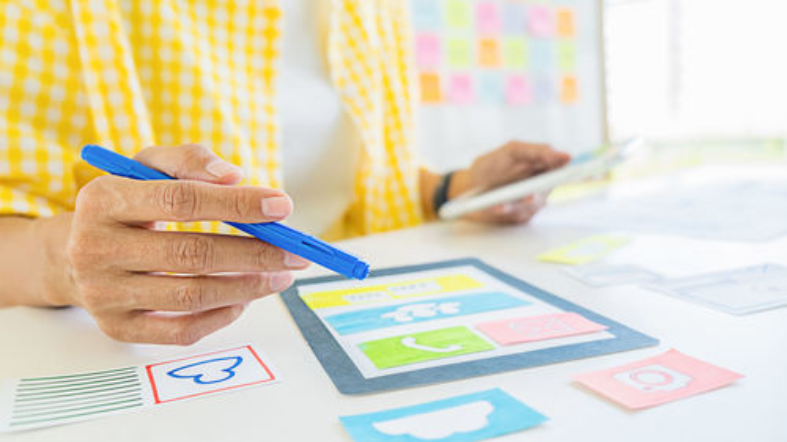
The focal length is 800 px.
### How long is the blue marker pen @ (255, 230) from one end to the other?
(1) 13.5 centimetres (2) 6.4 centimetres (3) 3.0 centimetres
(1) 13.5 centimetres

### Check the length of the yellow sticky note @ (389, 291).
(1) 20.3 centimetres (2) 9.9 centimetres
(2) 9.9 centimetres

### what length is the green sticky note @ (424, 346)
(1) 2.7 centimetres (2) 5.7 centimetres
(2) 5.7 centimetres

### Which is the far one, the yellow sticky note @ (389, 291) or the pink sticky note @ (657, 379)?
(1) the pink sticky note (2) the yellow sticky note
(2) the yellow sticky note

### How long is the pink sticky note @ (657, 379) in actual size?
(1) 18.1 centimetres (2) 6.6 centimetres (3) 10.9 centimetres
(2) 6.6 centimetres

### Need to know how long the blue sticky note @ (446, 420) is before moving on.
(1) 7.5 centimetres (2) 5.0 centimetres
(1) 7.5 centimetres

### the depth at the green sticky note @ (424, 346)?
(1) 36.2 centimetres (2) 22.0 centimetres
(1) 36.2 centimetres

